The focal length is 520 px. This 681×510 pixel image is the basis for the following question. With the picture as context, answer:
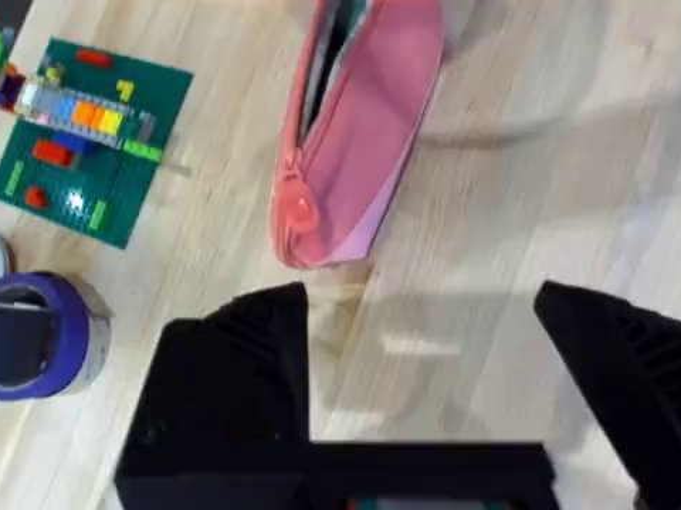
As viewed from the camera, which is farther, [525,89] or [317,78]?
[525,89]

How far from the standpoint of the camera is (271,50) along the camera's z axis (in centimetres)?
41.9

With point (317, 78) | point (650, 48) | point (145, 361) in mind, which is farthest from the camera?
point (145, 361)

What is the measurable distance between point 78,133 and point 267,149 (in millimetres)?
143

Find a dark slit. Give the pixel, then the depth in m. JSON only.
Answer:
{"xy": [331, 43], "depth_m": 0.296}

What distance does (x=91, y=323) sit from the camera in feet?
1.274

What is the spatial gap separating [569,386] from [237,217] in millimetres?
260

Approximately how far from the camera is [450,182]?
37.2 centimetres

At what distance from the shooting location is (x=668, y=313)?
33.1cm

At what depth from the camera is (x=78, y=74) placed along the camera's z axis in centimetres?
45.4

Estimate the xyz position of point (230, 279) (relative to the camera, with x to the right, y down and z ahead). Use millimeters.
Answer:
(-85, 19, 395)

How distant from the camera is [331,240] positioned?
1.103 feet

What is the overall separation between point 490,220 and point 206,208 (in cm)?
21.5

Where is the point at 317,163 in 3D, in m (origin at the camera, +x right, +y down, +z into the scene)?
(-0.014, -0.053, 0.298)

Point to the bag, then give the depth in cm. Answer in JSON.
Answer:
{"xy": [359, 128], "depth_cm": 31.1}

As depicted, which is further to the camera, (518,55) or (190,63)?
(190,63)

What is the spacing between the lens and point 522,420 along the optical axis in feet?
1.107

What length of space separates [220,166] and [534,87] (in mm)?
239

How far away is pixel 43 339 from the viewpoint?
0.346 m
